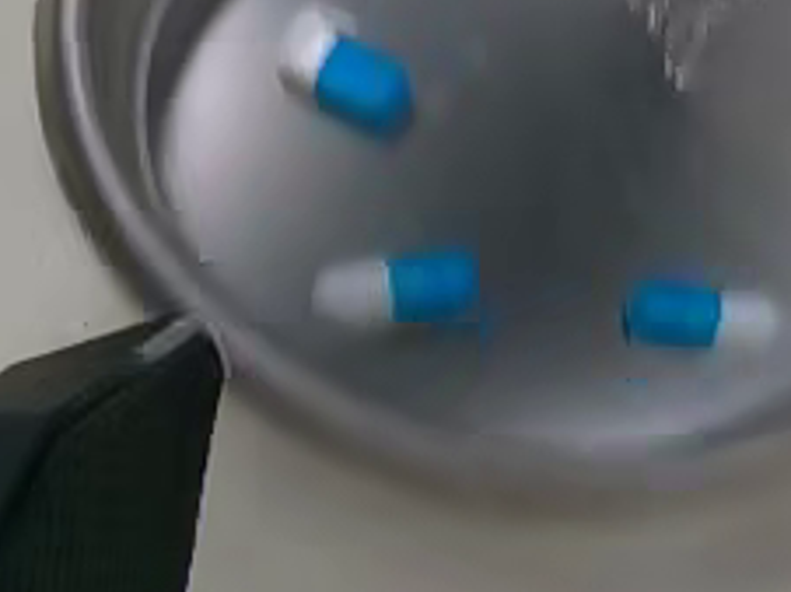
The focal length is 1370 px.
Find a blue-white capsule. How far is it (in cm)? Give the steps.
Pixel: (666, 317)
Edges: (624, 315), (778, 315)
Apparent size = 778 - 624 = 154 px
Actual size ≈ 2.0 cm
Depth = focal length · actual size / apparent size = 1370 · 2.0 / 154 = 17.8 cm
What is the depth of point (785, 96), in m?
0.18
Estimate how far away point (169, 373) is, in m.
0.09
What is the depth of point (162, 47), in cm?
16.6
